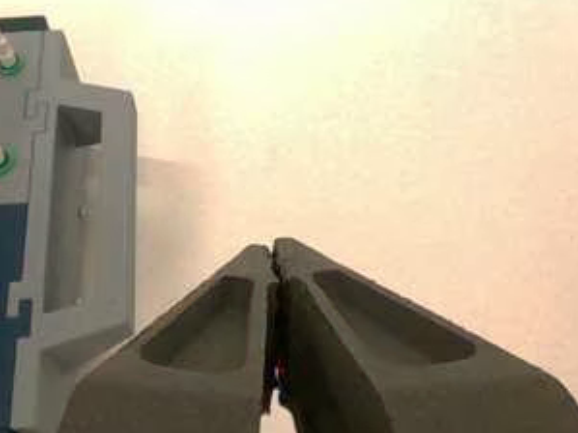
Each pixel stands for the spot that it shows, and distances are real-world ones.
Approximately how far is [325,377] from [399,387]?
2.1 cm

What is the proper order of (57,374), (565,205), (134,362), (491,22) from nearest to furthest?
(134,362) < (57,374) < (565,205) < (491,22)

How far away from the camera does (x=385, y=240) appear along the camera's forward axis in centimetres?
46.1

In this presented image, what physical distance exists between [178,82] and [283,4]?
89 millimetres

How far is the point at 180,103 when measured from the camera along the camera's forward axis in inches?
19.45

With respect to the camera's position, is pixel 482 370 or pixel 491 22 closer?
pixel 482 370

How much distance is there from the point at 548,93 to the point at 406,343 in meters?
0.438

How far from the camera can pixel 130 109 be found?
38.9cm

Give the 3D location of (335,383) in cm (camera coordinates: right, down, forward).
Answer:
(0.5, 2.0, 10.1)

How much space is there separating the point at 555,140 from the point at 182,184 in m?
0.218

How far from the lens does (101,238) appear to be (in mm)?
360

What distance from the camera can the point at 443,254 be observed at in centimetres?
45.9

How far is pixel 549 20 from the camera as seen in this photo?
52.7 cm

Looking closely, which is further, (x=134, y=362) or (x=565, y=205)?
(x=565, y=205)

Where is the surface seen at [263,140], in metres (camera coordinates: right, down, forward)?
(-0.016, -0.046, 0.485)

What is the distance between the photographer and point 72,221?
37.5cm

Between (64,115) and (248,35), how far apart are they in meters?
0.166

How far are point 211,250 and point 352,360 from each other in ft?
1.201

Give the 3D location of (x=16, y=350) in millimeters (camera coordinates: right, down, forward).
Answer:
(-113, 55, 339)

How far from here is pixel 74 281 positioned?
0.364 meters

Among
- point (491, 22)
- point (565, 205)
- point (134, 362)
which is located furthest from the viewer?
point (491, 22)

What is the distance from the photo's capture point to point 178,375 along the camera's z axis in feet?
0.282
